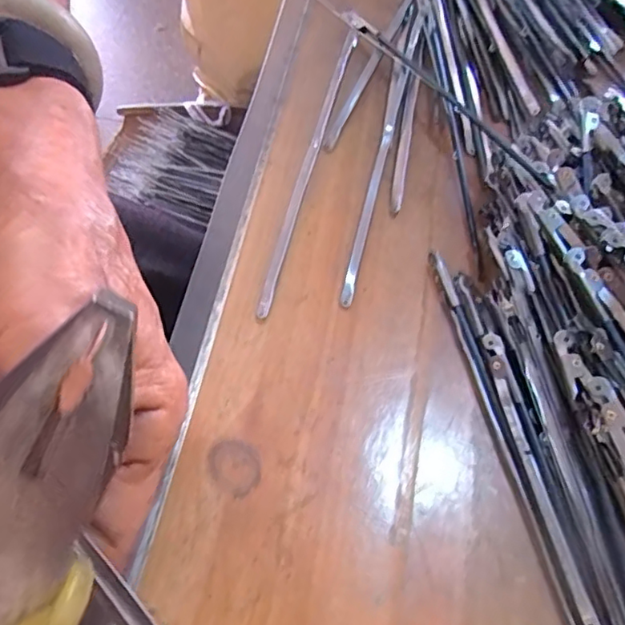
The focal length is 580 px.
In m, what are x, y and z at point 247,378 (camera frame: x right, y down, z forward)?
(-0.025, 0.026, 0.225)

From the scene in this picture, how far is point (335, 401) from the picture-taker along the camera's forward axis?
0.224m

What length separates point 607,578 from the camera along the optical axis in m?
0.184

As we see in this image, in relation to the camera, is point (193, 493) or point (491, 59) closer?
point (193, 493)

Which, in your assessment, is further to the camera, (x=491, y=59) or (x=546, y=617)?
(x=491, y=59)

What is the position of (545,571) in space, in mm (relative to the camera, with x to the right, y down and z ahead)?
(79, 87, 197)

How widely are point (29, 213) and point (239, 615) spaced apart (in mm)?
139

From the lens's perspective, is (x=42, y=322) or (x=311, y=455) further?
(x=311, y=455)

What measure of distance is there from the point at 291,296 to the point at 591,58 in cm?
21.2

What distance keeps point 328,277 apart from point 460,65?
0.476 ft

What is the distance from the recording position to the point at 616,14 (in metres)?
0.324

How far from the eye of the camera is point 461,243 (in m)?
0.260

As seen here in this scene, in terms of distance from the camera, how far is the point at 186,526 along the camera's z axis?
0.202 metres

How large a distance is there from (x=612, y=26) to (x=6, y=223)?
1.079 ft

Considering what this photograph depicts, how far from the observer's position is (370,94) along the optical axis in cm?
30.3

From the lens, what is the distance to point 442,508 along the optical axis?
203 mm

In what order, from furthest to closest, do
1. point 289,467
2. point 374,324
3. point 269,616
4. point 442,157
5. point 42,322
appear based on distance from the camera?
point 442,157
point 374,324
point 289,467
point 269,616
point 42,322

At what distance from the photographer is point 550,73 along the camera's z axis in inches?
11.74

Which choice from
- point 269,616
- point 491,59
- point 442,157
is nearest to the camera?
point 269,616

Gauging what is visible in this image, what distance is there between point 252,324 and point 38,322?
10.2cm

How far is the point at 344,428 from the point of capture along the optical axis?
218mm

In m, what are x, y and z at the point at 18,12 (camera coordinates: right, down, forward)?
(-0.104, -0.106, 0.206)

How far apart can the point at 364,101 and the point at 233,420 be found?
178 millimetres
